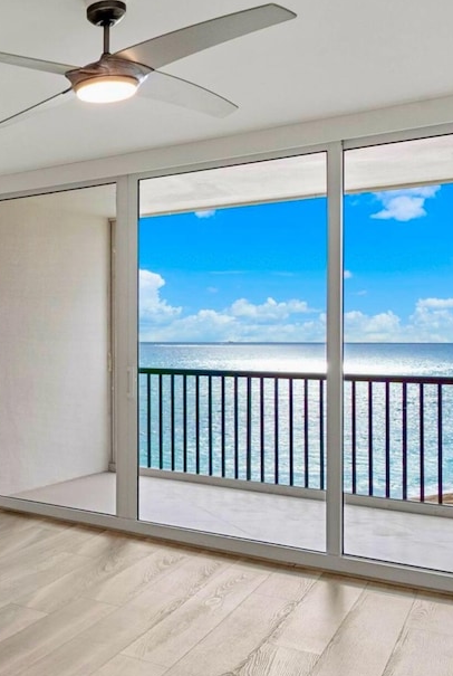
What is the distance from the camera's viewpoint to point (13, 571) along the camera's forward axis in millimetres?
3477

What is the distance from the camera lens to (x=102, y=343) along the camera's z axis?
14.3 ft

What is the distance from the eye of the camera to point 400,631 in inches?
109

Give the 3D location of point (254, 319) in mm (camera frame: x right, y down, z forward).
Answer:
(171, -114, 3729)

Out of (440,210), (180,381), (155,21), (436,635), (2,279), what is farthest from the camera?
(2,279)

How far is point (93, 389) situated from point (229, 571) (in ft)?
5.33

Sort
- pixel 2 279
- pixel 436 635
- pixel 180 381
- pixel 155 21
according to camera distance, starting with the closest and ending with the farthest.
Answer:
pixel 155 21, pixel 436 635, pixel 180 381, pixel 2 279

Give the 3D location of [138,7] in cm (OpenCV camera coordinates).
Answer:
(-31, -116, 218)

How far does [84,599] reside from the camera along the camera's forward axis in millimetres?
3103

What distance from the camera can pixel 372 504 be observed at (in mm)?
3473

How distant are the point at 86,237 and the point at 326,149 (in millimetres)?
1858

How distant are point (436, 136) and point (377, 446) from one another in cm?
169

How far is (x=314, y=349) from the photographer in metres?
3.59

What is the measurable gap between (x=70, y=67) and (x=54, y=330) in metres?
2.77

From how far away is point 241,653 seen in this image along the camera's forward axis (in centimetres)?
258

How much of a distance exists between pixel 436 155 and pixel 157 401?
2253mm

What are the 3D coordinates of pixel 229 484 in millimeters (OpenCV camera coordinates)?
(18, 897, 3820)

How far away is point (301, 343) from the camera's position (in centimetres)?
362

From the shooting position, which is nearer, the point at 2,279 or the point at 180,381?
the point at 180,381

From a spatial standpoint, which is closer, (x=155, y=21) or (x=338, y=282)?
(x=155, y=21)

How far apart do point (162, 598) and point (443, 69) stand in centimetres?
285

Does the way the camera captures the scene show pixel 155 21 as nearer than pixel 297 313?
Yes

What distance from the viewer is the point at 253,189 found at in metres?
3.76
